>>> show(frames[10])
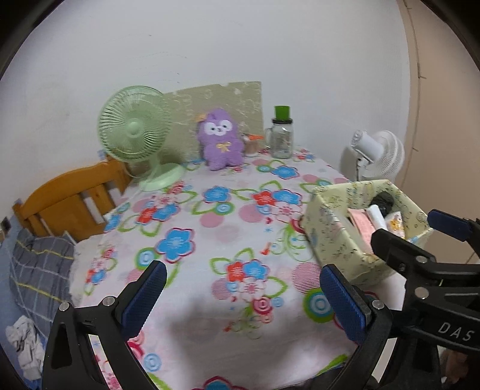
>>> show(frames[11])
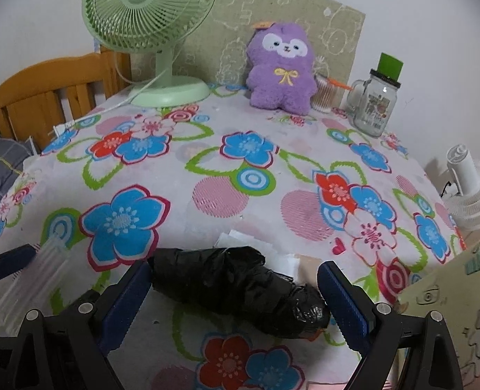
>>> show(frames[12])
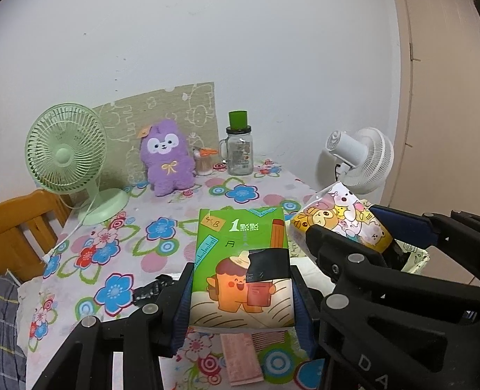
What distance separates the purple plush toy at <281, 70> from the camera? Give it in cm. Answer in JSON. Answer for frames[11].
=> {"value_cm": 34.4}
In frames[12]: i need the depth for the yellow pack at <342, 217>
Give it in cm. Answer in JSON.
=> {"value_cm": 12.5}
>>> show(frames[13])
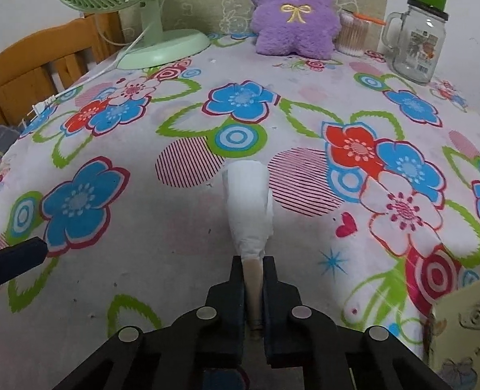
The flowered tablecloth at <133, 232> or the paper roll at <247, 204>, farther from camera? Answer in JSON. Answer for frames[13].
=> {"value": "flowered tablecloth"}
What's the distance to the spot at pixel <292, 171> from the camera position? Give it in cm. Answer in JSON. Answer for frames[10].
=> {"value_cm": 54.9}
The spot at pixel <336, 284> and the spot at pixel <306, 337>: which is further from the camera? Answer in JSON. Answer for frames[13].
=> {"value": "spot at pixel <336, 284>"}
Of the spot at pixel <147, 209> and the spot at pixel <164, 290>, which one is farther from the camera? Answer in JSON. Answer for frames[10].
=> {"value": "spot at pixel <147, 209>"}
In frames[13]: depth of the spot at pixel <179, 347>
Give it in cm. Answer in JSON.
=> {"value_cm": 6.2}
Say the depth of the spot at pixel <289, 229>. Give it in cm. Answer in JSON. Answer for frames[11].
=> {"value_cm": 18.7}
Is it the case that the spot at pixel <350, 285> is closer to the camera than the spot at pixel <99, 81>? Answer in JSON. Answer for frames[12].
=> {"value": true}
